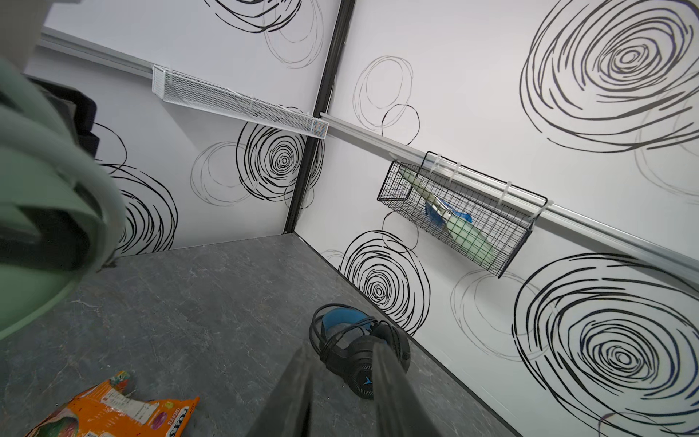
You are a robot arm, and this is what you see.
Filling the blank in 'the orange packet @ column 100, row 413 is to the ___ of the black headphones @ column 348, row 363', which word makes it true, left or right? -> left
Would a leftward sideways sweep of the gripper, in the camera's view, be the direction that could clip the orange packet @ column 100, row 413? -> yes
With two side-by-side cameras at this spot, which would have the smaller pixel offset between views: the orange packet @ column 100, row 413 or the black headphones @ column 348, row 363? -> the black headphones
